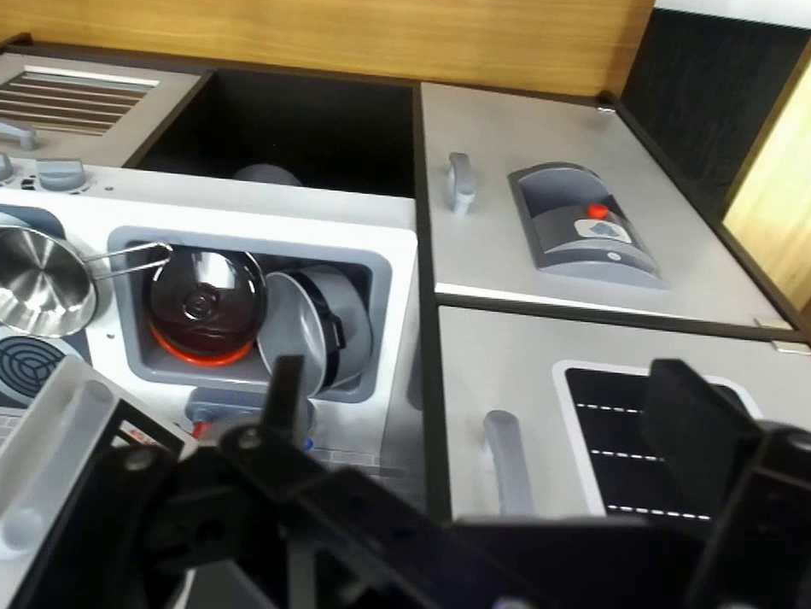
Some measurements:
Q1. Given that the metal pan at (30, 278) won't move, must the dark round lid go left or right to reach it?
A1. left

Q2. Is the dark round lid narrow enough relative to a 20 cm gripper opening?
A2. yes

